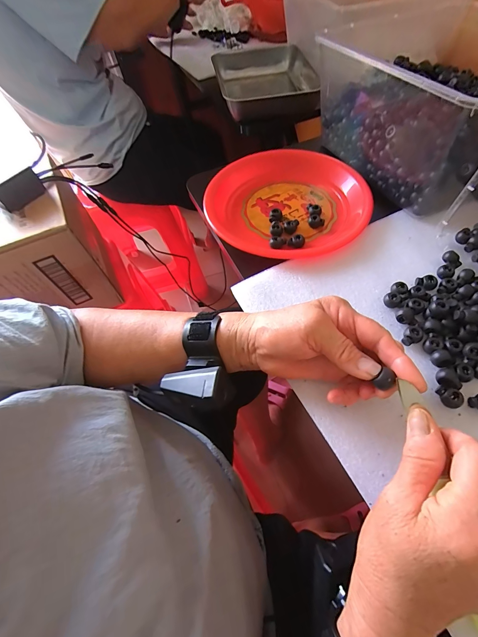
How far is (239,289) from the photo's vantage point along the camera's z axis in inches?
13.56

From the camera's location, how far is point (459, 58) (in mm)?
488

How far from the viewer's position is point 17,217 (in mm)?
535

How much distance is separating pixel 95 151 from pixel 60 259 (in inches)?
14.13

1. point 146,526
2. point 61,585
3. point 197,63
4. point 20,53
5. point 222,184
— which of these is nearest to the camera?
point 61,585

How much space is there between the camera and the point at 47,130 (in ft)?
2.35

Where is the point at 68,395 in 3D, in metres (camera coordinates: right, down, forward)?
(-0.134, 0.062, 0.243)

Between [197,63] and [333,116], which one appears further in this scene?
[197,63]

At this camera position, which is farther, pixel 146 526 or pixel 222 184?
pixel 222 184

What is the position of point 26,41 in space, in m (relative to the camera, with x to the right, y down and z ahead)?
(-0.407, -0.539, 0.606)

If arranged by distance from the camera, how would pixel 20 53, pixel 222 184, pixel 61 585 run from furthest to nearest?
pixel 20 53, pixel 222 184, pixel 61 585

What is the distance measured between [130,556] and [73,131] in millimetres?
854

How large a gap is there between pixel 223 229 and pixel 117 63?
0.84m

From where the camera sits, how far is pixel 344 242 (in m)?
0.35

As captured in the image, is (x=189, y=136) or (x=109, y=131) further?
(x=189, y=136)

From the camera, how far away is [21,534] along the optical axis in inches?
6.40

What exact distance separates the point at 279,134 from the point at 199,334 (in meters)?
0.57

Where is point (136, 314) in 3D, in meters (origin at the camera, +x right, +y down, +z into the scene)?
(-0.107, -0.004, 0.321)

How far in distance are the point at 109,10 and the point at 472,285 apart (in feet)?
2.50

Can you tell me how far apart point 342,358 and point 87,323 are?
26.4cm

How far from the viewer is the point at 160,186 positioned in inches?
35.72

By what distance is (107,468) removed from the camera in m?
0.21

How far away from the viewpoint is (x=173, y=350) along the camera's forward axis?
0.29 meters
